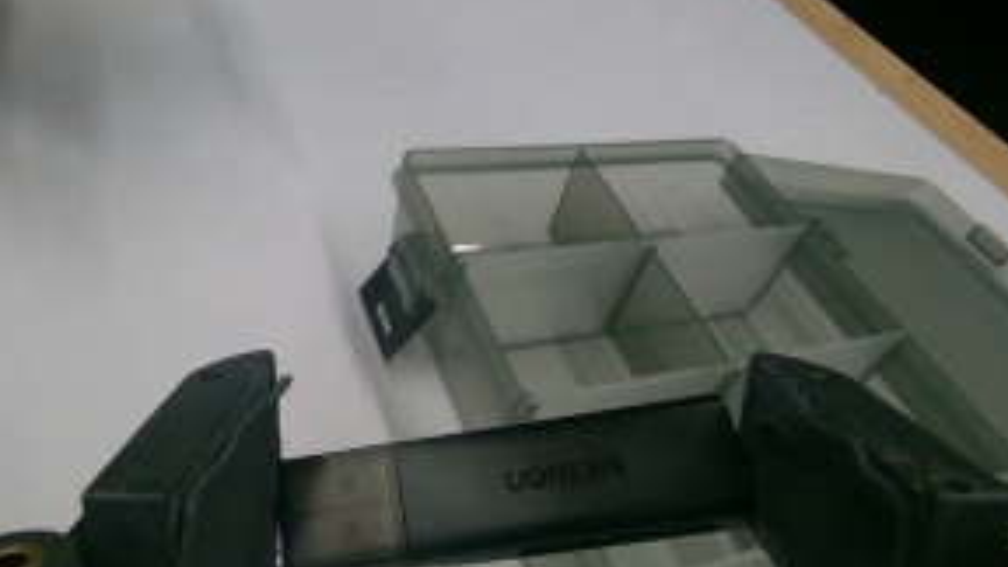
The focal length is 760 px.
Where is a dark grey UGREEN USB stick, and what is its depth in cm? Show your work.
Location: (530, 491)
Endpoints: (280, 527), (740, 458)
Size in the image = sqrt((740 - 280)^2 + (527 - 458)^2) = 465 px
True size ≈ 5.2 cm
Depth = focal length * true size / size in the image = 760 * 5.2 / 465 = 8.5 cm
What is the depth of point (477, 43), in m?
0.380
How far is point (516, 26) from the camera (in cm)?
39.9
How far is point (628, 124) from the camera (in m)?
0.356
